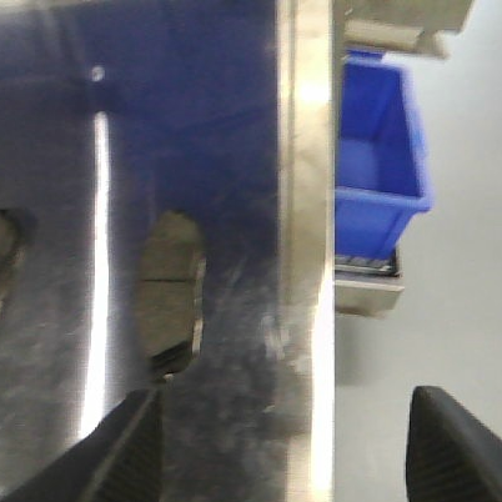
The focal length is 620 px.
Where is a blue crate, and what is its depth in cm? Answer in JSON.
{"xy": [382, 181], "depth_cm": 121.7}
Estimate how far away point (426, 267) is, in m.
1.356
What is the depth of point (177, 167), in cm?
41.7
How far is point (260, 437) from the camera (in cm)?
31.1
